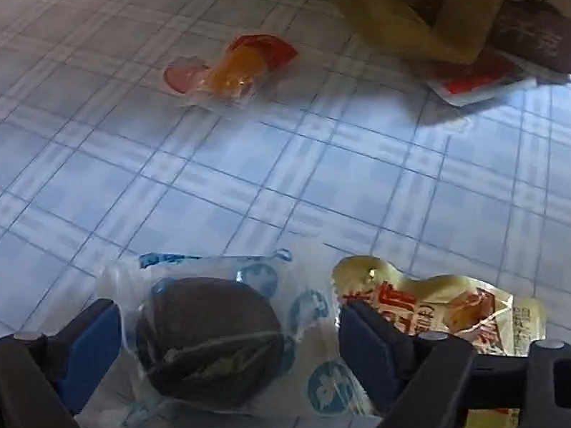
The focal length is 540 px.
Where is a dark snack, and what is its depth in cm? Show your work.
Pixel: (209, 338)
Opposite edges: (137, 327), (282, 356)
Apparent size = √((282 − 137)² + (356 − 327)²) = 148 px
True size ≈ 3.8 cm
Distance = focal length × true size ÷ apparent size = 540 × 3.8 ÷ 148 = 13.9 cm
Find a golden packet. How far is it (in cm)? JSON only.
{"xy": [487, 316], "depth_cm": 16.6}
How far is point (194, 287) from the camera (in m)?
0.139
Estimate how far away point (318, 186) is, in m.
0.218
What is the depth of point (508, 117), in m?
0.238
